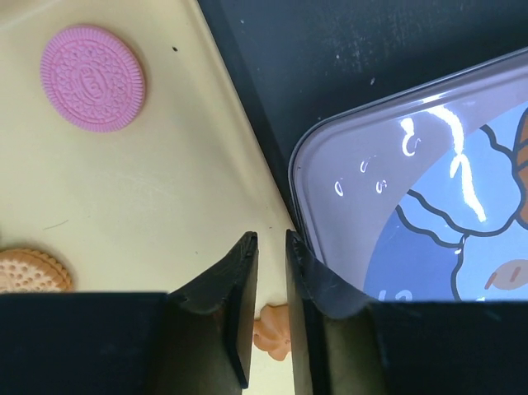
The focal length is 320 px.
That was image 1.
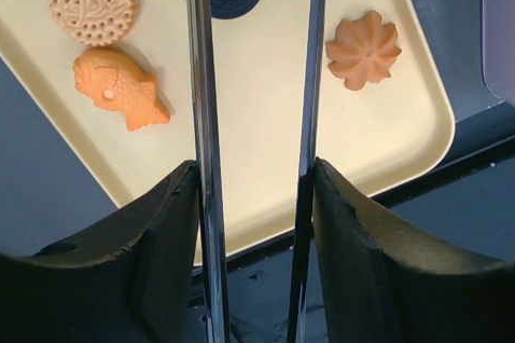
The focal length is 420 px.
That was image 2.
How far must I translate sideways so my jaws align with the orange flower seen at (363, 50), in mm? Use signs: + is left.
-61
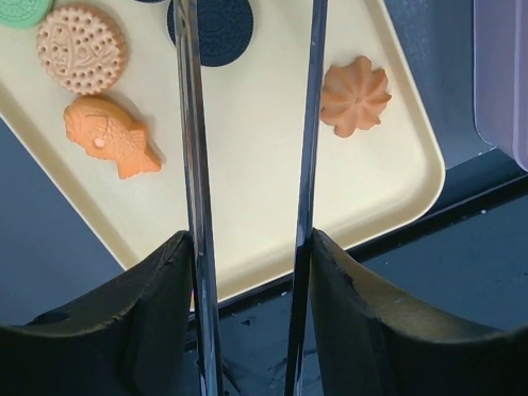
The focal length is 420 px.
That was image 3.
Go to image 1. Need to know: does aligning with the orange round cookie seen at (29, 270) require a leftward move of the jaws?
yes
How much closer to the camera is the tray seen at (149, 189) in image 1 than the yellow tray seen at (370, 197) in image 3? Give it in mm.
110
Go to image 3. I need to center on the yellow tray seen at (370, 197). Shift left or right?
right
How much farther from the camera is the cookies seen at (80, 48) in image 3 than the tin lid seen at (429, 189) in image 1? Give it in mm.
70
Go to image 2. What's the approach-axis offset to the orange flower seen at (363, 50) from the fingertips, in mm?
101
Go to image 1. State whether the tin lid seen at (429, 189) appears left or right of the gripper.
right
